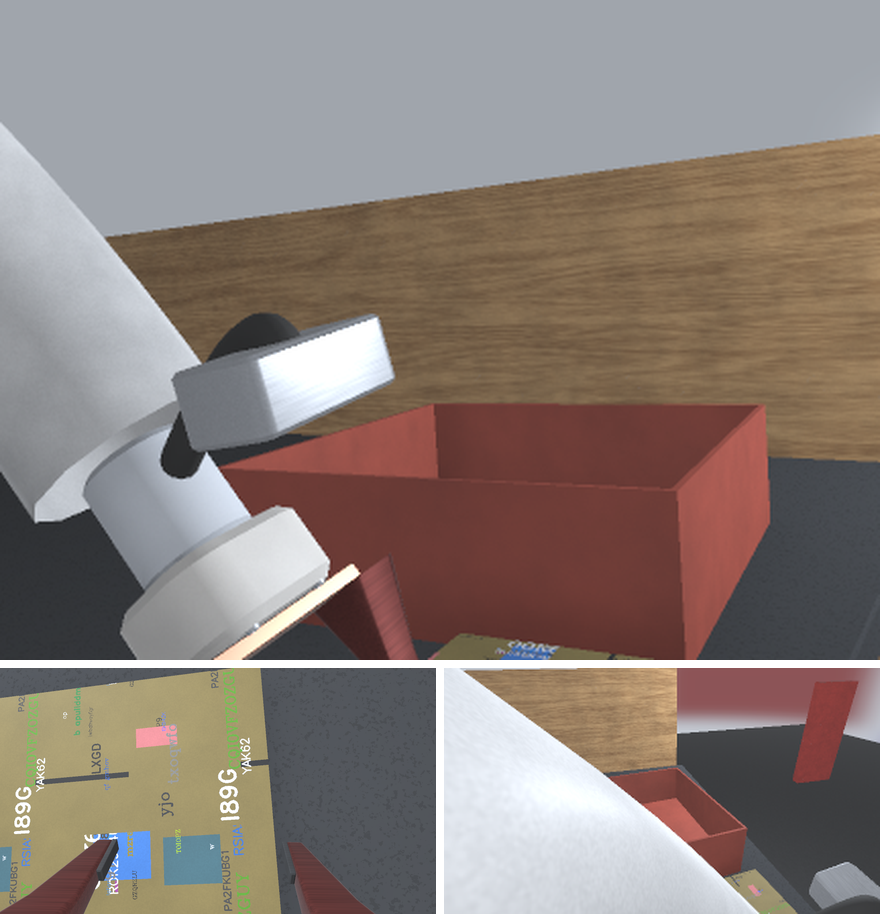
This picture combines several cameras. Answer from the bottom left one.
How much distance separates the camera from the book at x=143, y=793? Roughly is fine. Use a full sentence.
The range from the camera to the book at x=143, y=793 is 14 centimetres.
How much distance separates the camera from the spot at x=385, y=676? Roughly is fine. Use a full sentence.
The range from the camera to the spot at x=385, y=676 is 15 centimetres.
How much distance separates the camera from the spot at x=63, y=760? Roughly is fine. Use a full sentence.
The range from the camera to the spot at x=63, y=760 is 15 centimetres.
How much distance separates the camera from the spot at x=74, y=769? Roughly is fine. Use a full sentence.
The range from the camera to the spot at x=74, y=769 is 15 centimetres.
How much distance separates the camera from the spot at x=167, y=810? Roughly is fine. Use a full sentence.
The range from the camera to the spot at x=167, y=810 is 14 centimetres.
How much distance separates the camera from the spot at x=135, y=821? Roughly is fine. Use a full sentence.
The range from the camera to the spot at x=135, y=821 is 14 centimetres.
